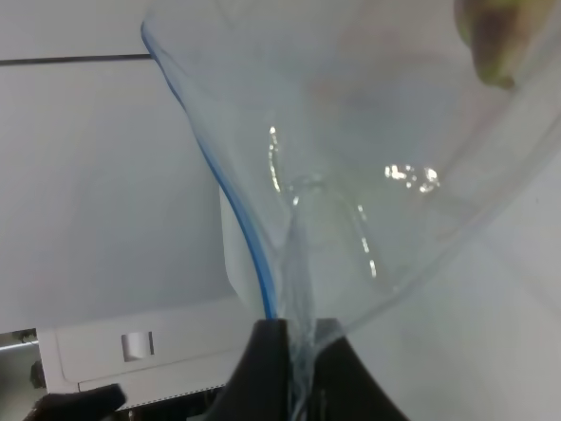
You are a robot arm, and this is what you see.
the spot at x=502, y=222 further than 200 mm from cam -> yes
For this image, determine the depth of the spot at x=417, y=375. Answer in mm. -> roughly 376 mm
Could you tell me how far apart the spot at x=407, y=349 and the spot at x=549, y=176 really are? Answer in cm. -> roughly 17.2 cm
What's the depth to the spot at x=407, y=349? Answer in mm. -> roughly 384 mm
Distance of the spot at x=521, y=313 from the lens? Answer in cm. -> roughly 27.5 cm
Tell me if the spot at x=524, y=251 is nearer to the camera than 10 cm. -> no
